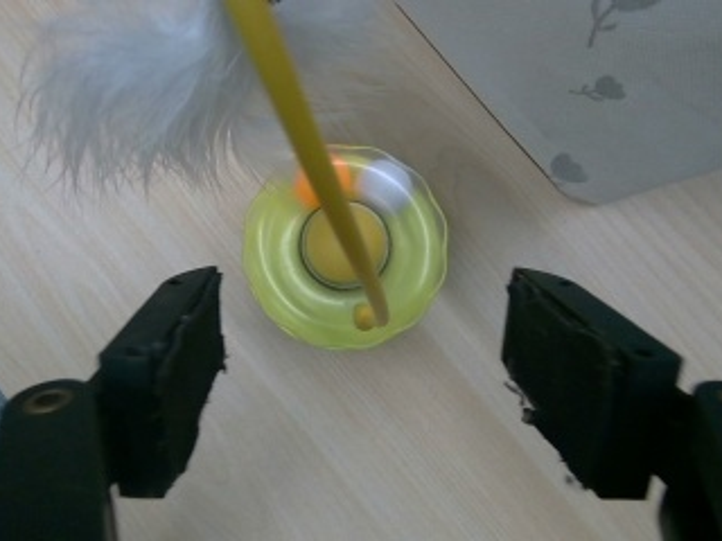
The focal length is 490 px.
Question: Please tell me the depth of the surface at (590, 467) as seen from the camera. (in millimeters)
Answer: around 75 millimetres

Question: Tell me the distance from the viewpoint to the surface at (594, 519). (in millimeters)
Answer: around 255 millimetres

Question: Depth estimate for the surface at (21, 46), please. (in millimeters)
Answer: around 245 millimetres

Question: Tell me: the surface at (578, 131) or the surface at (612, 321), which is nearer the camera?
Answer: the surface at (612, 321)

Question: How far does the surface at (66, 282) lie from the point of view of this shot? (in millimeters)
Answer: around 240 millimetres

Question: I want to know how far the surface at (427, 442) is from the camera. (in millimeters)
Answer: around 250 millimetres

